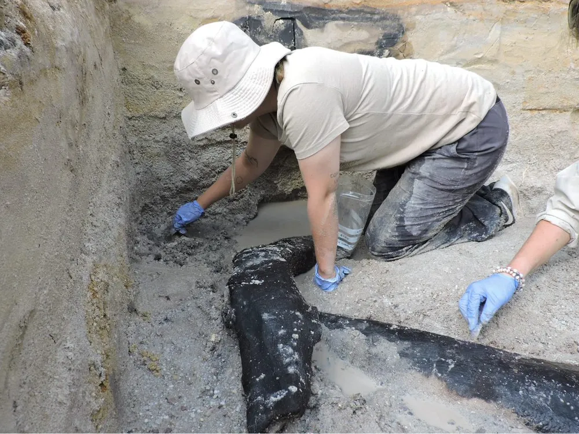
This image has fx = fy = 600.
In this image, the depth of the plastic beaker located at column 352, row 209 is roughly 6 ft.
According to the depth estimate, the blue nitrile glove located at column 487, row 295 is 5 ft from the camera.
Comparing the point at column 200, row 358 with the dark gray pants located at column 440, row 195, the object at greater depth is the dark gray pants located at column 440, row 195.
